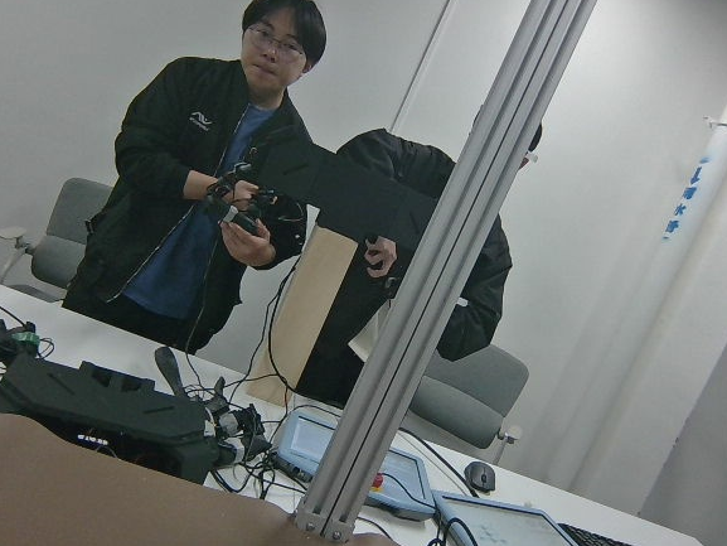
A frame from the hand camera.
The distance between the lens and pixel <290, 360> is 1.27 meters.
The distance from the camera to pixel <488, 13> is 2.48 meters.
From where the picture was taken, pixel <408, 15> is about 2.44 meters away.
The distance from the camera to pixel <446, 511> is 1.05 meters.
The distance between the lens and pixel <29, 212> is 2.46 meters.
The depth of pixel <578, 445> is 2.57 meters.
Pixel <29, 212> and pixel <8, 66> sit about 0.58 meters from each other.
